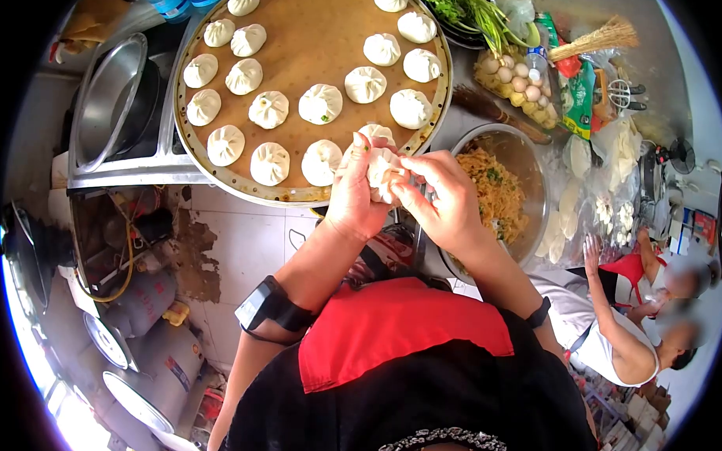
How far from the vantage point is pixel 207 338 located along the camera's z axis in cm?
148.0

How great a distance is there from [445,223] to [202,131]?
41.4 centimetres

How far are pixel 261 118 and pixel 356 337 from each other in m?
0.332

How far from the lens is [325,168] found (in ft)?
1.156

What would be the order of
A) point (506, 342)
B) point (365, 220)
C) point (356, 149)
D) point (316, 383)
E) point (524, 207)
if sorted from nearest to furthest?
point (316, 383), point (506, 342), point (356, 149), point (365, 220), point (524, 207)

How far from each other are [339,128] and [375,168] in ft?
0.554

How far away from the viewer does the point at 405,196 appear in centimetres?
25.2

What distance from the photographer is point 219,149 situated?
317 mm

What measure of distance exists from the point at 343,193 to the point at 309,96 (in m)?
0.186

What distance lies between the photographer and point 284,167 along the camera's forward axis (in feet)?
1.153

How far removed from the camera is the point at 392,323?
18.9 cm

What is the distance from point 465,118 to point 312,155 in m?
0.399

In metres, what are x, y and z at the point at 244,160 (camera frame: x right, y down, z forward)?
(-0.199, -0.110, 0.364)

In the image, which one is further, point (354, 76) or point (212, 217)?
point (212, 217)

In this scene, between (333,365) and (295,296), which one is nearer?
(333,365)

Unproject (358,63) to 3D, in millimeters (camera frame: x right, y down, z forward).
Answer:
(-7, -290, 363)

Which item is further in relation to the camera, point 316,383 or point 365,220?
point 365,220

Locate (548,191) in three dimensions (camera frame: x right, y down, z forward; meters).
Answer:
(0.481, -0.090, 0.478)

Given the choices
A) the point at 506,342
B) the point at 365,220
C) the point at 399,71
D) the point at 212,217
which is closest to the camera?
the point at 506,342

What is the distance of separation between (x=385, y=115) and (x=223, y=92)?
296mm

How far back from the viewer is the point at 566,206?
641 millimetres

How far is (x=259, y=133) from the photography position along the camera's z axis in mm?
361

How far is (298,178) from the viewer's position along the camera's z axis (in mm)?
387
